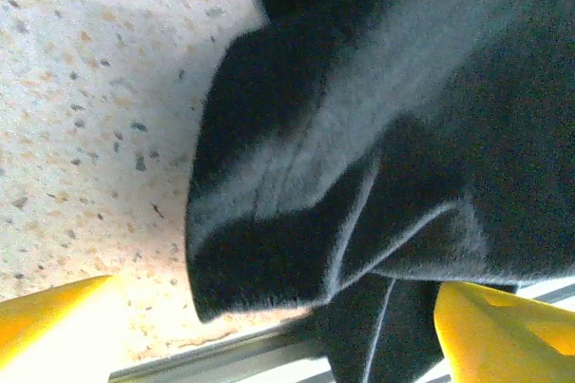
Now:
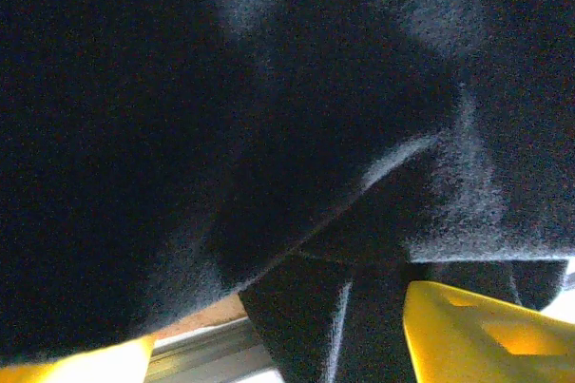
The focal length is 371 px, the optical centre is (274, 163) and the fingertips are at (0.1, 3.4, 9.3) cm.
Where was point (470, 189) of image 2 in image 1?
[470, 235]
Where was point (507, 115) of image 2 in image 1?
[489, 192]
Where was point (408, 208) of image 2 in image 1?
[434, 244]
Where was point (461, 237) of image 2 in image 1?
[462, 264]
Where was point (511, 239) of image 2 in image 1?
[492, 268]
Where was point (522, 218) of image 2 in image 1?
[499, 255]
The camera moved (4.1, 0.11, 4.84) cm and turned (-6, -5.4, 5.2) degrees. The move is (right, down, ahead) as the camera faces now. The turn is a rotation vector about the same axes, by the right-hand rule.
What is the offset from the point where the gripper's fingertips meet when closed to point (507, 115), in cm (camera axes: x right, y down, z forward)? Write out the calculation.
In image 1: (489, 192)
Lens distortion: small
Corrected for the turn = (489, 192) rotated by (6, 5.4, -5.2) degrees = (539, 131)
Parallax in x = 539 - 507 = 32 px
Pixels from centre = 539 - 274 = 265 px
Depth = (focal length * move right - pixels from centre * move ahead) / parallax = (371 * 4.1 - 265 * 4.84) / 32 = (1521.1 - 1282.6) / 32 = 238.5 / 32 = 7.5 cm
Right of the camera = (x - centre x) * depth / focal length = (507 - 274) * 7.5 / 371 = 4.7 cm
Down from the camera = (y - centre y) * depth / focal length = (115 - 163) * 7.5 / 371 = -1.0 cm
Offset = (right, down, depth) - fingertips = (4.7, -1.0, 7.5) - (0.1, 3.4, 9.3) = (4.6, -4.4, -1.8) cm
Between the fingers? no
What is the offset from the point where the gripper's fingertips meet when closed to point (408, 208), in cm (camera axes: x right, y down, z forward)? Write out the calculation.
In image 1: (434, 244)
Lens distortion: small
Corrected for the turn = (434, 244) rotated by (6, 5.4, -5.2) degrees = (480, 190)
Parallax in x = 480 - 408 = 72 px
Pixels from centre = 480 - 274 = 206 px
Depth = (focal length * move right - pixels from centre * move ahead) / parallax = (371 * 4.1 - 206 * 4.84) / 72 = (1521.1 - 997.04) / 72 = 524.06 / 72 = 7.3 cm
Right of the camera = (x - centre x) * depth / focal length = (408 - 274) * 7.3 / 371 = 2.6 cm
Down from the camera = (y - centre y) * depth / focal length = (208 - 163) * 7.3 / 371 = 0.9 cm
Offset = (right, down, depth) - fingertips = (2.6, 0.9, 7.3) - (0.1, 3.4, 9.3) = (2.5, -2.5, -2.0) cm
Between the fingers? no
